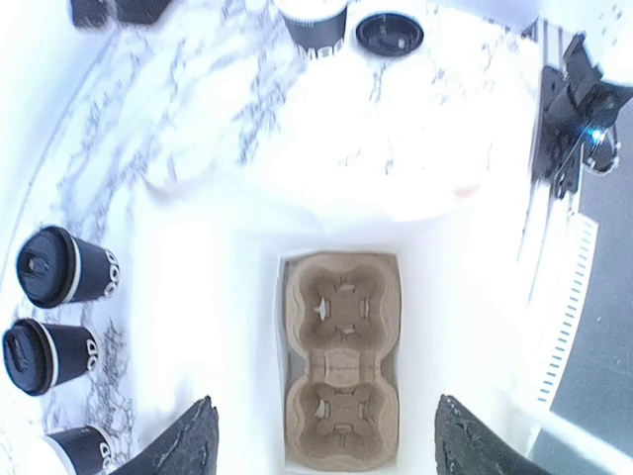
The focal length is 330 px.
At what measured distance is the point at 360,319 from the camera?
33.1 cm

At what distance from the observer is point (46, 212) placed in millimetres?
402

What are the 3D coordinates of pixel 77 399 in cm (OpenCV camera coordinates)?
(-34.9, 22.0, 35.2)

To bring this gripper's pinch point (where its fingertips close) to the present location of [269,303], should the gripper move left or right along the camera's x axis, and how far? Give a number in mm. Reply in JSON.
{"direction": "left", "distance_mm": 58}

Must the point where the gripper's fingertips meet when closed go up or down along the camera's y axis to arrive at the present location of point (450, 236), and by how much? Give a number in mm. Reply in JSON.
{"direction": "up", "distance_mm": 62}

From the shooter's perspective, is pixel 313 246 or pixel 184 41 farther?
pixel 184 41

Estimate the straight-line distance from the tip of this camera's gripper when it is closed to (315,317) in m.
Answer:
0.24

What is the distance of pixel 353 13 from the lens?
41.0cm

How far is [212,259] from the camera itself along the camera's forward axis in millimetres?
365

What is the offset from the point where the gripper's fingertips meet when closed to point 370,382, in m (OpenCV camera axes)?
(0.044, 0.076, 0.199)

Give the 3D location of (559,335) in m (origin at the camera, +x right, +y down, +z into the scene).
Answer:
(0.282, 0.109, 0.320)

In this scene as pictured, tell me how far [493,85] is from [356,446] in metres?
0.46

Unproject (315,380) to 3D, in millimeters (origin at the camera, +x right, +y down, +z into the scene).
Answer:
(-7, 128, 297)

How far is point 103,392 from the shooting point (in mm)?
351

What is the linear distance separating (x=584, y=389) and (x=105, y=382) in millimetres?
620

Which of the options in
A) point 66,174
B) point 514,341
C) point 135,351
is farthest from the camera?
point 66,174

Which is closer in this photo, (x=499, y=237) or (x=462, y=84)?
(x=499, y=237)

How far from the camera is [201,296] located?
36.0cm

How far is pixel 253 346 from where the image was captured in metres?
0.35

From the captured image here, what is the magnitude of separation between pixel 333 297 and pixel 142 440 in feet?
1.03

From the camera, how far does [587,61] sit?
0.23 metres

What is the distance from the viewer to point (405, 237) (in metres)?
0.35

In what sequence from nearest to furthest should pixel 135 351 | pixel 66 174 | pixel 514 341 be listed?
pixel 514 341 < pixel 135 351 < pixel 66 174

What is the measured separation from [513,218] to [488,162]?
0.07m

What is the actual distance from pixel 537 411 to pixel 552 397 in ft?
0.08

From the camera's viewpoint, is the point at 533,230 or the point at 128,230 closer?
the point at 533,230

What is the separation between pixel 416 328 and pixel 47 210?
554mm
